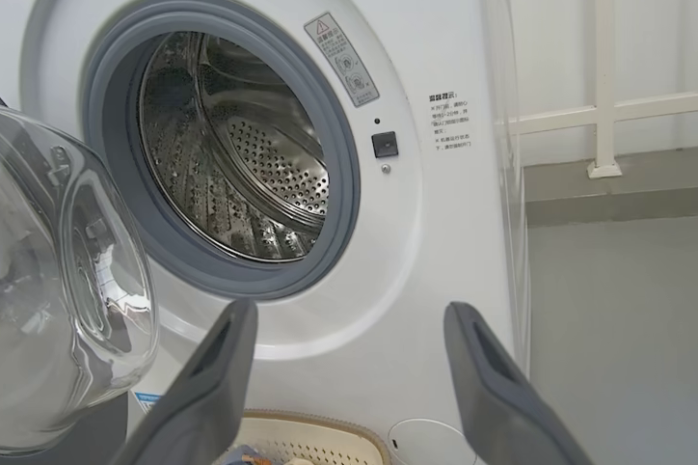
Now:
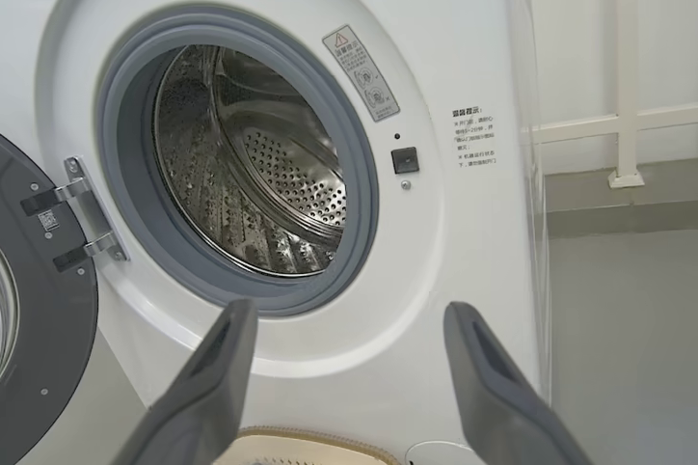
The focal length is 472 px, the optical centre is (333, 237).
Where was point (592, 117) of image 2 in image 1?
[571, 108]
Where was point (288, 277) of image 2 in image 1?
[272, 262]
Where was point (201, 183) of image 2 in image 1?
[187, 172]
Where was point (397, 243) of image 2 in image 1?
[378, 226]
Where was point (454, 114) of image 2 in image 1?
[431, 99]
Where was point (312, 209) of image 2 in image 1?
[297, 198]
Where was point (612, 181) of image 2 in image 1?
[591, 172]
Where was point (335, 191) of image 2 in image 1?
[319, 180]
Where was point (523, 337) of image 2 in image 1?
[499, 320]
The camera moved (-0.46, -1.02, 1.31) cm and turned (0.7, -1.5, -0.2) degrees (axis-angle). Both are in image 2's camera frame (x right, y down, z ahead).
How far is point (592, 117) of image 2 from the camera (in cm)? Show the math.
Same point in image 1: (571, 108)
Lens distortion: small
Corrected for the turn = (571, 108) rotated by (-0.7, 1.5, 0.2) degrees = (586, 113)
Shift in x = 586 - 592 = -6 px, too small to triangulate
Estimated depth ≈ 107.1 cm
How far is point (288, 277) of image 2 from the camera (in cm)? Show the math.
Same point in image 1: (272, 262)
Lens distortion: small
Corrected for the turn = (272, 262) rotated by (-0.7, 1.5, 0.2) degrees = (284, 268)
Shift in y = 268 - 277 = -9 px, too small to triangulate
Estimated depth ≈ 57.2 cm
